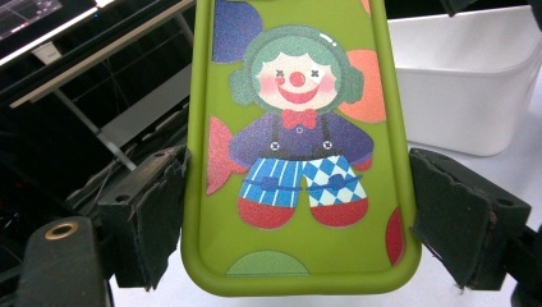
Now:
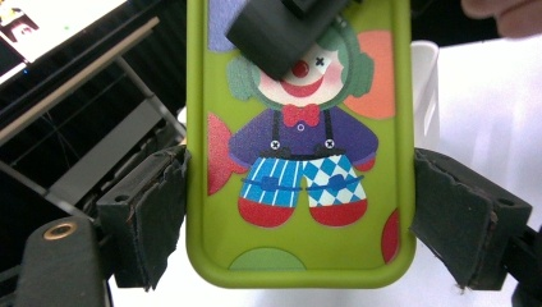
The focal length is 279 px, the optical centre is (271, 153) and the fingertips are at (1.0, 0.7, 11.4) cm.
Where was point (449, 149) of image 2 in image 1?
[536, 121]
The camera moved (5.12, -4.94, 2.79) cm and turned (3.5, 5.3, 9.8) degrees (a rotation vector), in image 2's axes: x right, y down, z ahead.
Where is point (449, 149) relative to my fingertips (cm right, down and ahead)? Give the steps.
Match in image 1: (536, 121)
Lens distortion: small
Without the rotation = (536, 121) rotated by (-3.5, -5.3, -9.8) degrees = (482, 101)
Disparity in y = 101 - 149 = -48 px
Pixels from centre = 101 - 153 = -52 px
Depth = (focal length · move down - pixels from centre · move ahead) / disparity = (279 · (-4.94) - (-52) · 2.79) / (-48) = (-1378.26 - (-145.08)) / (-48) = -1233.18 / (-48) = 25.7 cm
Right of the camera ≈ 16.6 cm
Down from the camera ≈ -0.5 cm
From the fingertips = (right, down, depth) - fingertips = (16.6, -0.5, 25.7) - (1.0, 0.7, 11.4) = (15.6, -1.2, 14.3) cm
Between the fingers? no
